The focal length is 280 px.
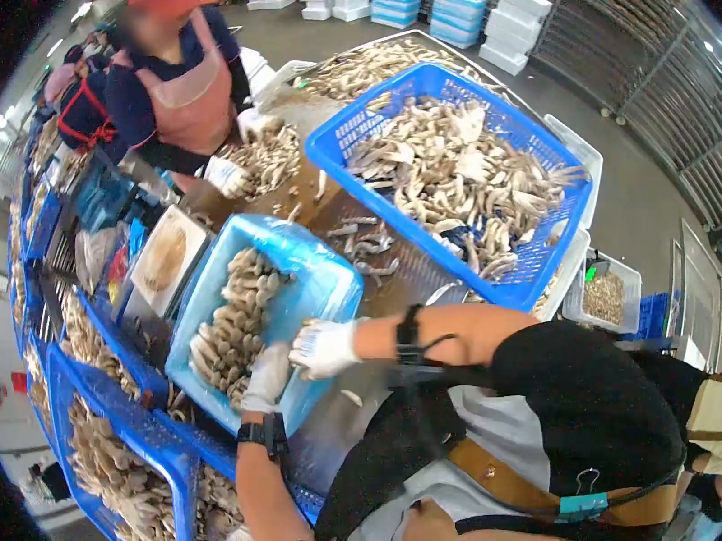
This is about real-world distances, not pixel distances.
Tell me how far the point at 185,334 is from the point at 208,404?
16.0 cm

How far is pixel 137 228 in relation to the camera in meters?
1.283

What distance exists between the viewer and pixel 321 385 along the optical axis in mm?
498

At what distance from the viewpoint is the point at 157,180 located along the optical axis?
144.4 cm

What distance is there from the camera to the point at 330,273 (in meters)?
0.503

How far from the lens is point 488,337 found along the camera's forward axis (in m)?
0.290

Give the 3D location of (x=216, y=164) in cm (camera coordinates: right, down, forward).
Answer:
(-40.1, -29.1, 64.6)

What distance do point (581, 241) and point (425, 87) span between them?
893 millimetres

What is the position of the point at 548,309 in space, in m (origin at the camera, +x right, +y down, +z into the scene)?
(0.731, 0.149, 0.901)

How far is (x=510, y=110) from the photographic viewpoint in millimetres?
581

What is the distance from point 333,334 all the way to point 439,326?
14.9 cm

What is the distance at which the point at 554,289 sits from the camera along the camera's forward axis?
952 millimetres

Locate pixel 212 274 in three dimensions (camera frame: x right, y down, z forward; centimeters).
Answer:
(-32.2, 0.6, 53.8)

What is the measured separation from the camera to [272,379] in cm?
44.7

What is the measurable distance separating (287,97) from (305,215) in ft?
1.805

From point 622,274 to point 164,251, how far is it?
93.21 inches

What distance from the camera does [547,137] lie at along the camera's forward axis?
549 mm

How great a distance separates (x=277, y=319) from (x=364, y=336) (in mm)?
314
